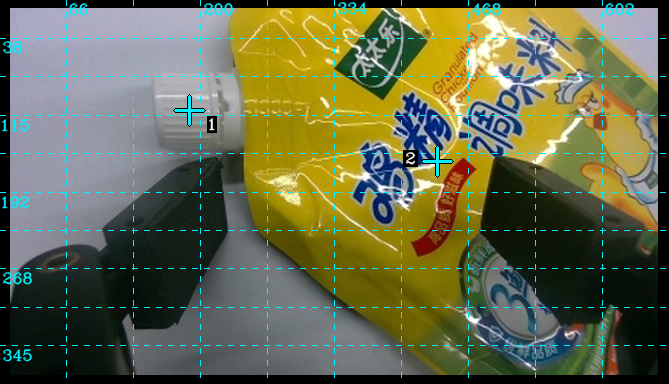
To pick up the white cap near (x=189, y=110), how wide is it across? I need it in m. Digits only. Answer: 0.021
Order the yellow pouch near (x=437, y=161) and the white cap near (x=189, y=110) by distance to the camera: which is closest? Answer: white cap
